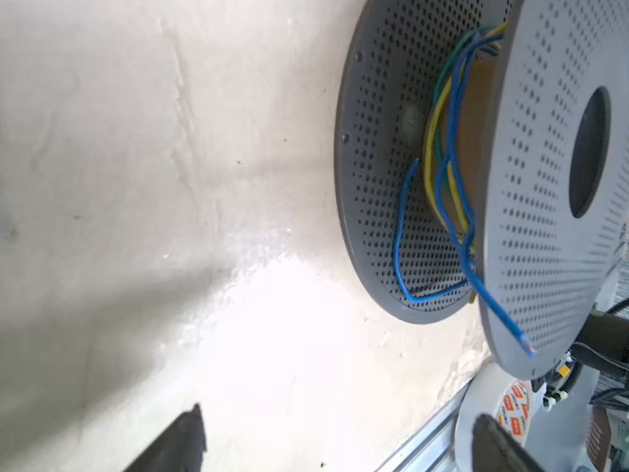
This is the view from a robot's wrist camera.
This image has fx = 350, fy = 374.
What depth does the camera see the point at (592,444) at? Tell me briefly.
0.64 m.
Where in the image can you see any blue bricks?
This photo doesn't show any blue bricks.
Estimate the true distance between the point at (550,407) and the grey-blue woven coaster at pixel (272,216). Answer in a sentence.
I can't answer that: there isn't a grey-blue woven coaster in the photo.
